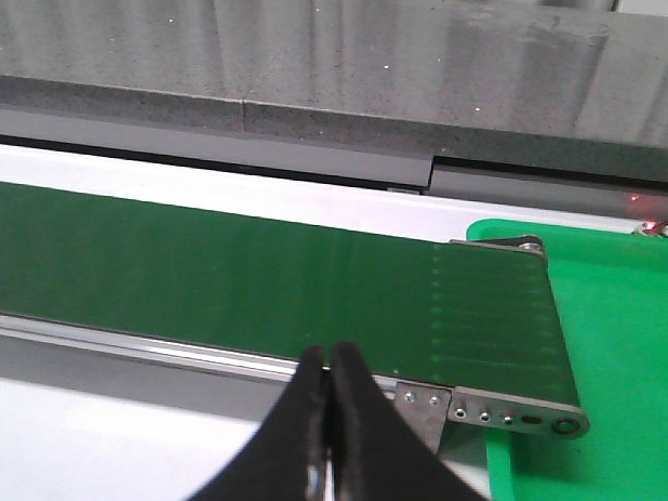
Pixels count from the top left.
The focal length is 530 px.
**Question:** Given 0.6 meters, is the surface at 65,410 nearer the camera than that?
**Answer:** yes

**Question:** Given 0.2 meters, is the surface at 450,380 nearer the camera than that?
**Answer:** no

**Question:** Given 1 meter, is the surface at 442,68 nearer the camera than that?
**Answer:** yes

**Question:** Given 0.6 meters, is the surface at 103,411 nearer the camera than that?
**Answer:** yes

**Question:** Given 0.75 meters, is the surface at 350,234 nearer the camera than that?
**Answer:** yes

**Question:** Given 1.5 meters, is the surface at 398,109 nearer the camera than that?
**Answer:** yes

